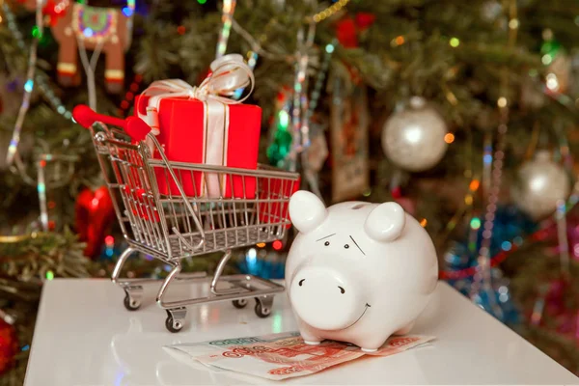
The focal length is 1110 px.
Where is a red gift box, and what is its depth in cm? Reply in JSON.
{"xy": [205, 131], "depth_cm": 69.1}
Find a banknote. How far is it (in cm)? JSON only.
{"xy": [286, 353], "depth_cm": 64.9}
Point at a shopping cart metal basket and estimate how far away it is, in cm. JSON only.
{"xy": [185, 215], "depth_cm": 70.8}
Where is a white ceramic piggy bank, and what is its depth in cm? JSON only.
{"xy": [357, 271], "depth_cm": 64.1}
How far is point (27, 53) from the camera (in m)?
0.917
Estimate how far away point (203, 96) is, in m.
0.709
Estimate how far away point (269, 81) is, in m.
0.938
